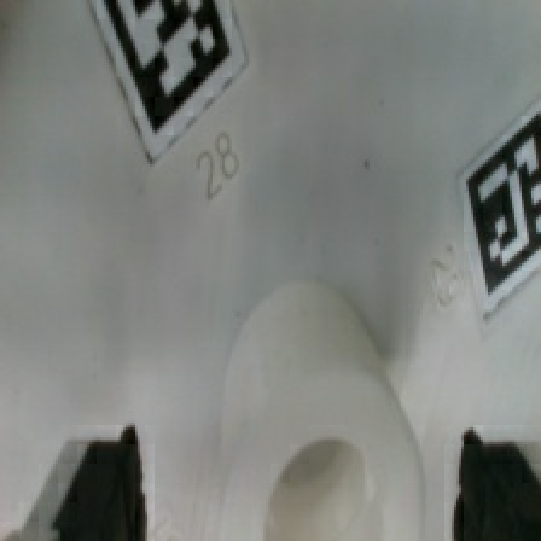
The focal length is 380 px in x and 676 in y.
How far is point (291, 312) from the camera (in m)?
0.09
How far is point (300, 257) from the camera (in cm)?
9.4
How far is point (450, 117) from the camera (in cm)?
9.2
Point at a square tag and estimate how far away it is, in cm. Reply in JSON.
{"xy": [172, 59], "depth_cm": 8.3}
